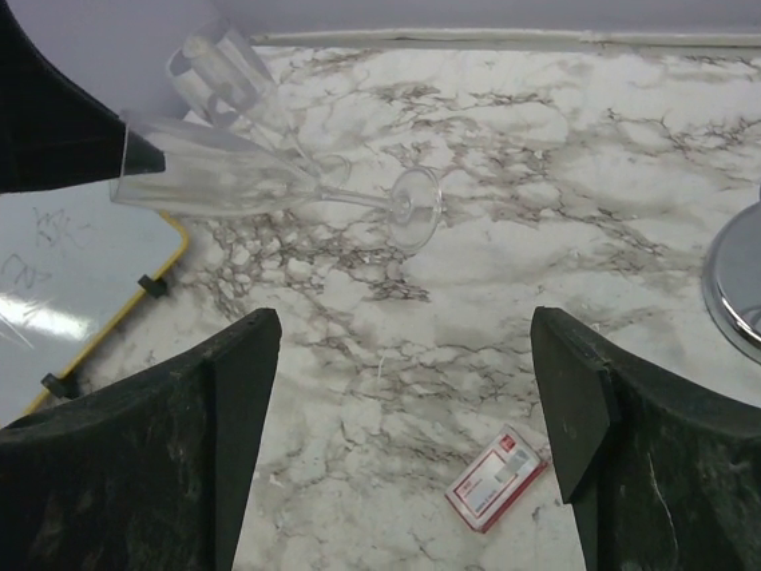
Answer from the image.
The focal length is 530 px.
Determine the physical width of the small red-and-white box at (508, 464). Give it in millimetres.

approximately 38 millimetres

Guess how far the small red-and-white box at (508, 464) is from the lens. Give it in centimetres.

approximately 38 centimetres

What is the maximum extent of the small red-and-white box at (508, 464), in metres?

approximately 0.07 metres

